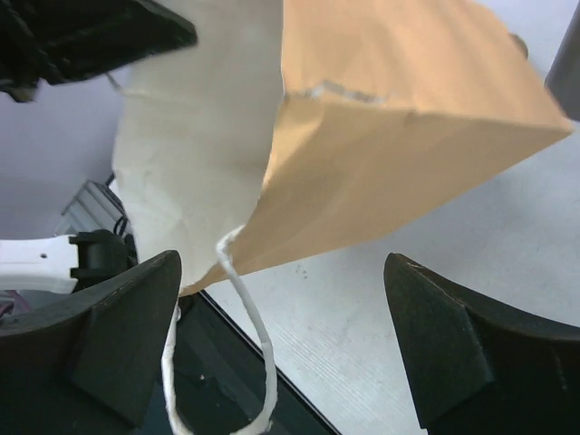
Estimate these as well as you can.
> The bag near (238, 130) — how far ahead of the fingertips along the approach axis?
5.2 in
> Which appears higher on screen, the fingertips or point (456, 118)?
point (456, 118)
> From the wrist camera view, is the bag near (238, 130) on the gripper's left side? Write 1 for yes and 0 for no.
1
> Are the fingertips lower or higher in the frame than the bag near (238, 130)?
lower
